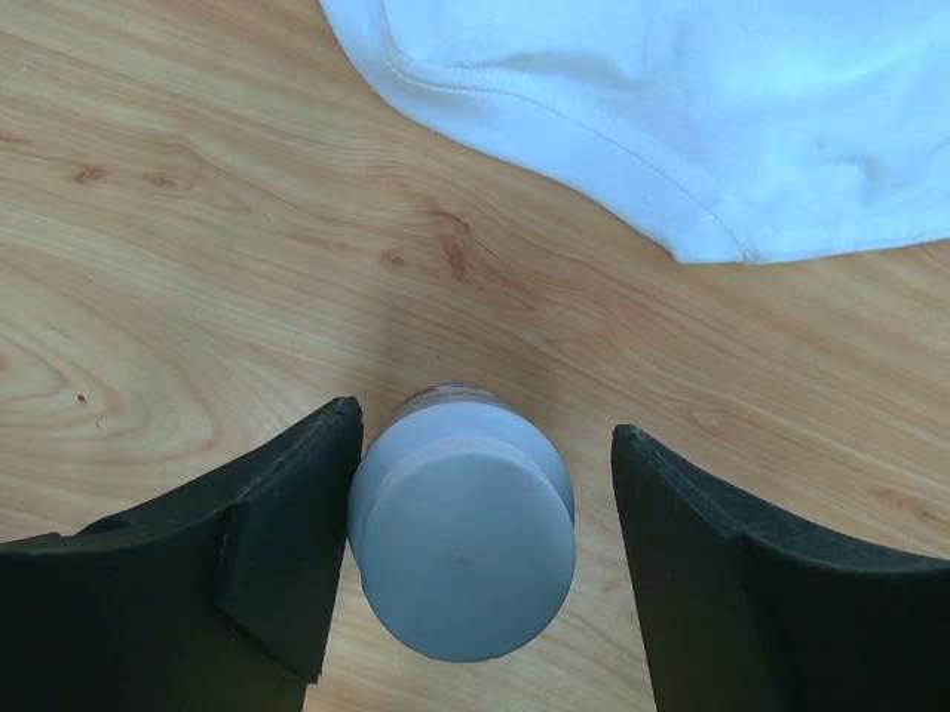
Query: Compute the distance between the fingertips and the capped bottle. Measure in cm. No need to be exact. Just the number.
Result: 5
